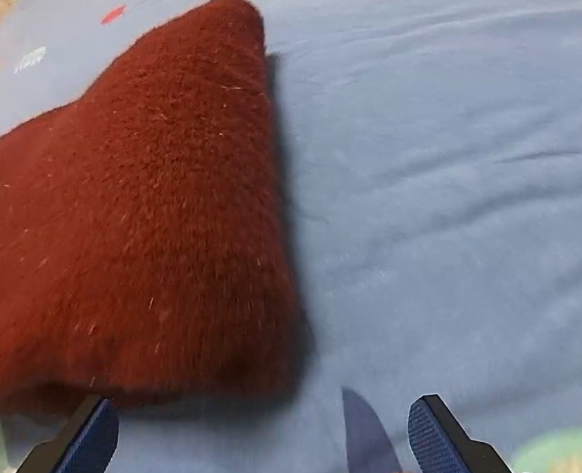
the point at 483,351 range from camera:
17.8cm.
nearest to cam (the point at 207,419|the point at 160,269):
The point at 160,269.
estimated depth of the point at 452,185:
22.4cm.
nearer to lens (the point at 572,187 / the point at 427,122):
The point at 572,187.
Euclidean the point at 528,127–the point at 160,269:
22.9cm.
Euclidean the point at 452,185–the point at 572,187:
7.5cm.
